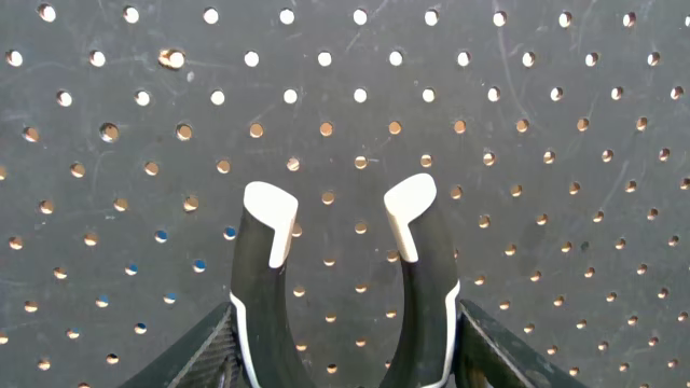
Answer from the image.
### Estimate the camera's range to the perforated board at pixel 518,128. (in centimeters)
14.2 cm.

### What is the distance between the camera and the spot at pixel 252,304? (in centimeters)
7.9 cm.

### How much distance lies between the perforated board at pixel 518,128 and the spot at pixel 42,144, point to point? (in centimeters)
18.0 cm.

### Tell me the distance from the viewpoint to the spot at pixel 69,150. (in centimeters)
12.4 cm.

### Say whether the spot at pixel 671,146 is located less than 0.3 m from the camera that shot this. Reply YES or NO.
YES.

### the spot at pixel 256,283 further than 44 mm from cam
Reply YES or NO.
YES.

